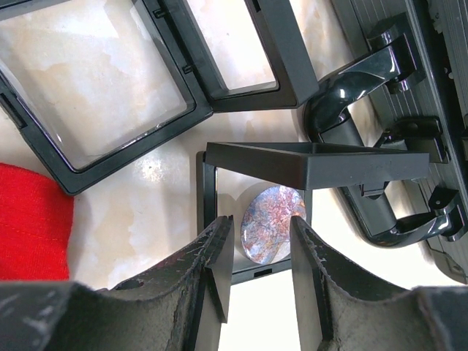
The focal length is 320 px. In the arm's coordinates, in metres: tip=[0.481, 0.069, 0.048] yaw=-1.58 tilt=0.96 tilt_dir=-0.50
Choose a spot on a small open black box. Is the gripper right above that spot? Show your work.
Small open black box: at (210, 197)
Where the gripper would land: (245, 216)
Error right in the picture ≈ -0.017 m
Error up in the picture ≈ 0.010 m
Picture right, in the arm's axes = (cos(yaw), sin(yaw)) = (cos(-1.58), sin(-1.58)) = (-0.009, -1.000)
Picture up, in the arm's axes = (-sin(yaw), cos(yaw)) = (1.000, -0.009)
Move = error right · picture right + error up · picture up = -0.017 · (-0.009, -1.000) + 0.010 · (1.000, -0.009) = (0.010, 0.017) m
Goal = tip + move = (0.481, 0.069) + (0.010, 0.017) = (0.491, 0.086) m
Length of the move = √(0.010² + 0.017²) = 0.01972 m
Lined up (within 0.02 m)? 0.01972 < 0.02, so yes
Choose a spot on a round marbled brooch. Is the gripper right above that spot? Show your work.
Round marbled brooch: at (270, 208)
Where the gripper would land: (245, 216)
Error right in the picture ≈ 0.015 m
Error up in the picture ≈ 0.003 m
Picture right, in the arm's axes = (cos(yaw), sin(yaw)) = (cos(-1.58), sin(-1.58)) = (-0.009, -1.000)
Picture up, in the arm's axes = (-sin(yaw), cos(yaw)) = (1.000, -0.009)
Move = error right · picture right + error up · picture up = 0.015 · (-0.009, -1.000) + 0.003 · (1.000, -0.009) = (0.003, -0.015) m
Goal = tip + move = (0.481, 0.069) + (0.003, -0.015) = (0.484, 0.054) m
Length of the move = √(0.003² + (-0.015)²) = 0.015 m
Lined up (within 0.02 m)? 0.015 < 0.02, so yes
